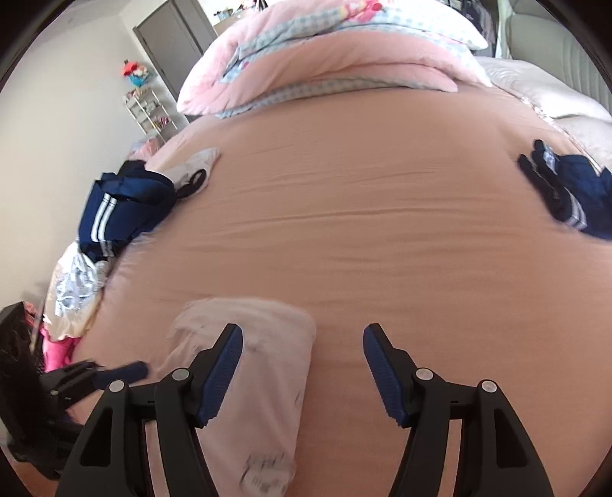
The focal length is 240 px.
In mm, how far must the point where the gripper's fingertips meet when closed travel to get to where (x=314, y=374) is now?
41

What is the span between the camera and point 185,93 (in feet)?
1.604

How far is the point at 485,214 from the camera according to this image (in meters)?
0.165

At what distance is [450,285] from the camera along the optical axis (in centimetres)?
14.7

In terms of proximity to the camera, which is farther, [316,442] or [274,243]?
[274,243]

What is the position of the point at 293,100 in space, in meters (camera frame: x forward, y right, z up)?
(0.542, -0.032, 0.471)

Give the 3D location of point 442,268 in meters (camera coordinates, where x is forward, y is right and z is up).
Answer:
(0.156, 0.104, -0.001)

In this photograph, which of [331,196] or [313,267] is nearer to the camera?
[313,267]

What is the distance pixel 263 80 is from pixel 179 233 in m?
0.458

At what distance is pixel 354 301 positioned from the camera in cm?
16.9

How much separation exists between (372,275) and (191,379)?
0.473 ft

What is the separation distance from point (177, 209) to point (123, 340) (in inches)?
9.86

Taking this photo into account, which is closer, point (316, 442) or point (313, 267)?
point (316, 442)

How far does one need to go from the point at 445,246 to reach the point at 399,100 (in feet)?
1.228

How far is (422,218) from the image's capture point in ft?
0.615

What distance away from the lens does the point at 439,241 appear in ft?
0.555

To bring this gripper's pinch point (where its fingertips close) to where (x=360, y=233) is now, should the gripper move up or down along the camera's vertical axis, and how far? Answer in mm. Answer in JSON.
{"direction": "up", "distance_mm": 67}

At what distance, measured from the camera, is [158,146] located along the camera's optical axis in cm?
156.2

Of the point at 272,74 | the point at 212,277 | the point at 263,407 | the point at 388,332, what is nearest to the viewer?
the point at 263,407

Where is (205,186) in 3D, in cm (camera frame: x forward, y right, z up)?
(38.4, -18.3, 14.8)

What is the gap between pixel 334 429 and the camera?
4.81 inches

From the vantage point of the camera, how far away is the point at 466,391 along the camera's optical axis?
0.061 meters

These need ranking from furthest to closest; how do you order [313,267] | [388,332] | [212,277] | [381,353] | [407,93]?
[407,93]
[212,277]
[313,267]
[388,332]
[381,353]

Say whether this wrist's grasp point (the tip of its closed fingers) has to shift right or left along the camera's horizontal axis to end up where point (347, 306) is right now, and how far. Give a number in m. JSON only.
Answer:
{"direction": "right", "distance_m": 0.030}

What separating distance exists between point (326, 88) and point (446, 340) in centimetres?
61.0

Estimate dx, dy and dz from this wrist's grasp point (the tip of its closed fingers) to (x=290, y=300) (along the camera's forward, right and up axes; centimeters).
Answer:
(5.9, -1.3, 1.0)

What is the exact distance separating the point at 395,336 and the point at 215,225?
25.5cm
